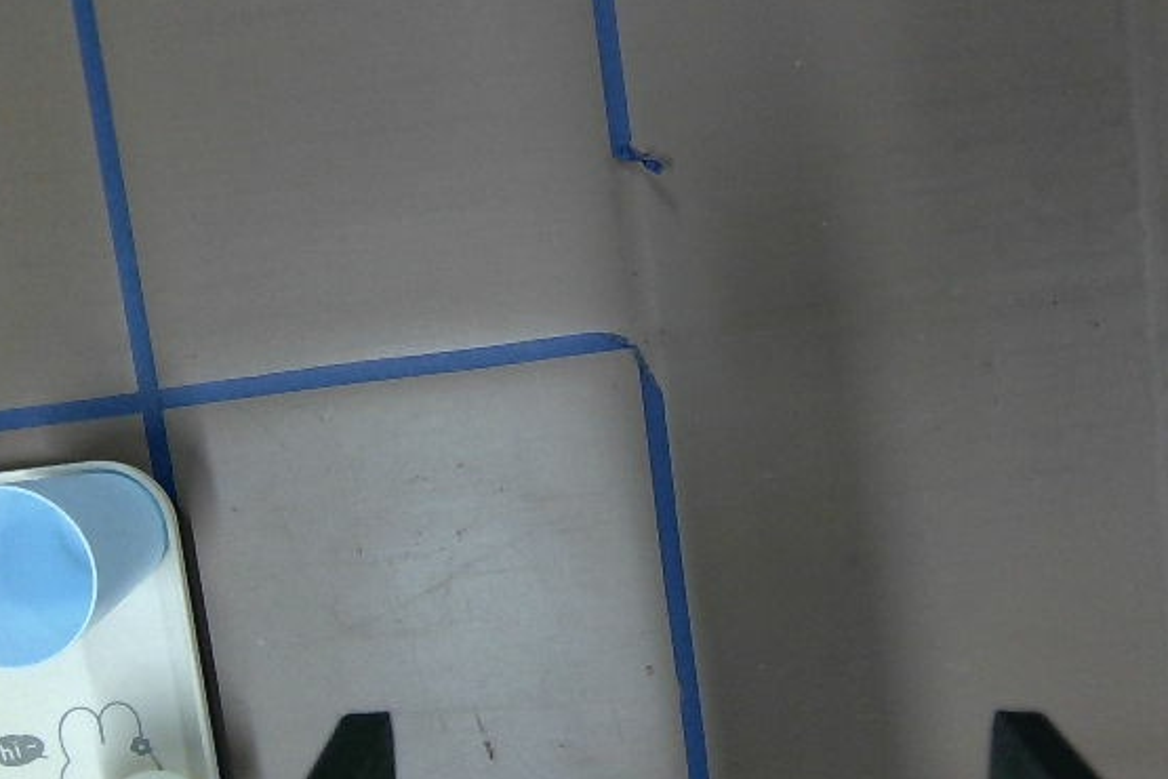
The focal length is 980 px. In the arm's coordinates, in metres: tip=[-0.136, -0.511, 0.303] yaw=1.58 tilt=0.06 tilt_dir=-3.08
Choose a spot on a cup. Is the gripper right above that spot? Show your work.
Cup: at (47, 554)
Spot straight below the gripper: (659, 468)
Offset right in the image ≈ -0.292 m
Offset up in the image ≈ -0.035 m
Image right, in the arm's axes = (cos(yaw), sin(yaw)) = (cos(1.58), sin(1.58)) = (-0.009, 1.000)
Image up, in the arm's axes = (-sin(yaw), cos(yaw)) = (-1.000, -0.009)
Move = offset right · image right + offset up · image up = -0.292 · (-0.009, 1.000) + (-0.035) · (-1.000, -0.009) = (0.038, -0.292) m
New position = tip + move = (-0.136, -0.511) + (0.038, -0.292) = (-0.098, -0.803) m
Length of the move = √(0.038² + (-0.292)²) = 0.294 m
Lined up (within 0.02 m)? 0.294 ≥ 0.02, so no
